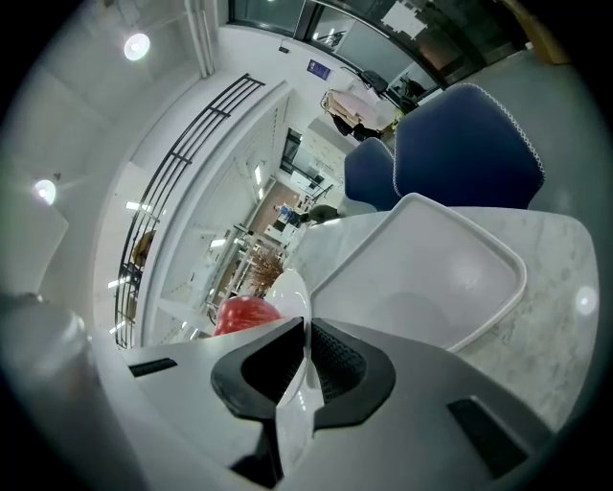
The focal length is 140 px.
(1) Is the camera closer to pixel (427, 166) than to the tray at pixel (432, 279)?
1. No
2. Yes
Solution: 1
